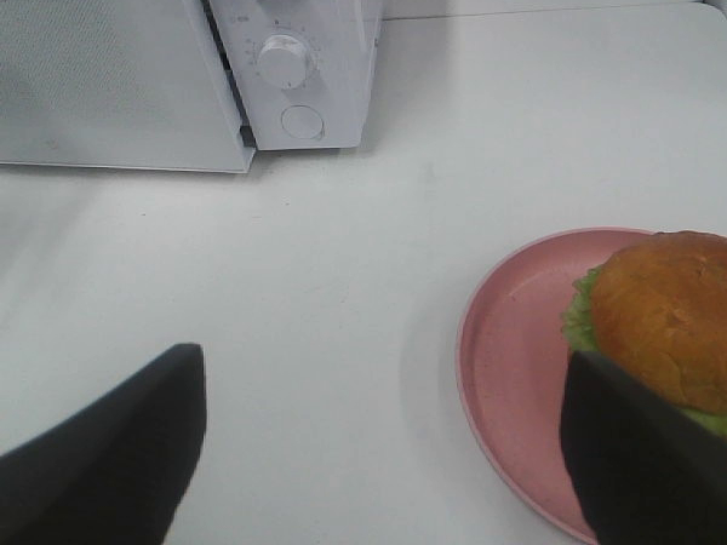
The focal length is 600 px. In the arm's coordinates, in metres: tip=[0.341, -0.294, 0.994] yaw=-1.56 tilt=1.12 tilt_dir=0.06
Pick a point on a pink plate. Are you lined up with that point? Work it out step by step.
Pink plate: at (509, 363)
Going straight down, the gripper lands: below the image
Error right in the image ≈ 0.060 m
Error up in the image ≈ 0.140 m
Image right, in the arm's axes = (cos(yaw), sin(yaw)) = (cos(-1.56), sin(-1.56)) = (0.011, -1.000)
Image up, in the arm's axes = (-sin(yaw), cos(yaw)) = (1.000, 0.011)
Move = error right × image right + error up × image up = 0.060 × (0.011, -1.000) + 0.140 × (1.000, 0.011) = (0.141, -0.058) m
New position = tip + move = (0.341, -0.294) + (0.141, -0.058) = (0.482, -0.352) m
Distance to move = √(0.141² + (-0.058)²) = 0.152 m
Lined up (within 0.02 m)? 0.152 ≥ 0.02, so no
